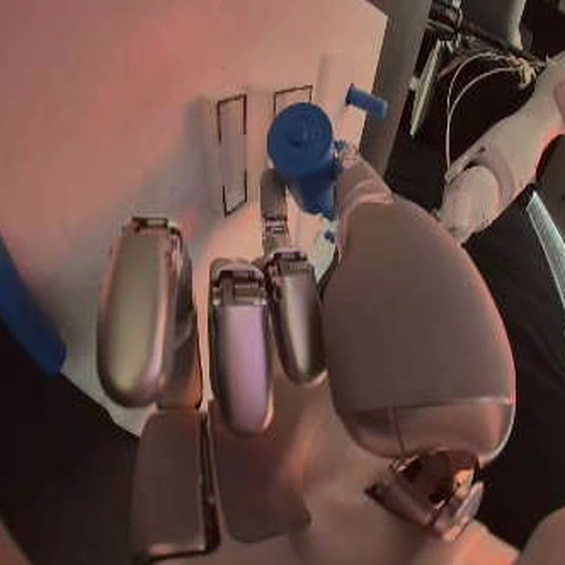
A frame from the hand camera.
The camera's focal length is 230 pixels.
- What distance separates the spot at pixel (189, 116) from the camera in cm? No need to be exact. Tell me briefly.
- 10 centimeters, roughly.
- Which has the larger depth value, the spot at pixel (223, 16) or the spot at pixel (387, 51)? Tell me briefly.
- The spot at pixel (387, 51) is the farther one.
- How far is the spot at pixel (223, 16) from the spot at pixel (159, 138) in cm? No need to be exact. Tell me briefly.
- Around 6 centimeters, point to point.
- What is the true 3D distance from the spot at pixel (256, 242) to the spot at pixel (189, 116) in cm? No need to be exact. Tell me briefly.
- About 11 centimeters apart.
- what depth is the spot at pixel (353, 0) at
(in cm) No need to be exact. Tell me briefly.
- 13 centimeters from the camera.
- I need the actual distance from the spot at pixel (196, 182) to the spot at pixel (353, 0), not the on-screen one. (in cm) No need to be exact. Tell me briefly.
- Looks like 20 centimeters.
